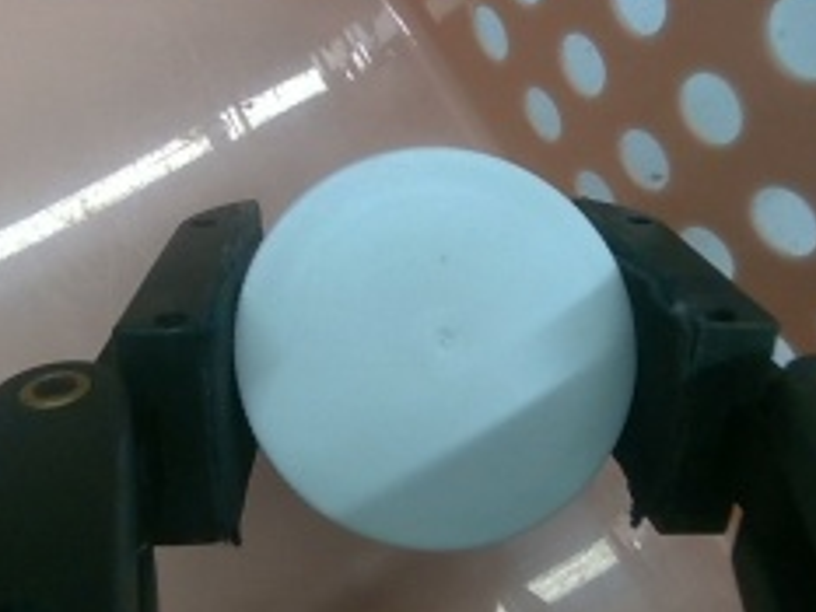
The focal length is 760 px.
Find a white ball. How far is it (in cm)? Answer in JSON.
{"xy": [439, 351], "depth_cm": 6.9}
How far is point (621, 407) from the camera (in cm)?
7.1
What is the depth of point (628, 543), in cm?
12.9
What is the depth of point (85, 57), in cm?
13.3
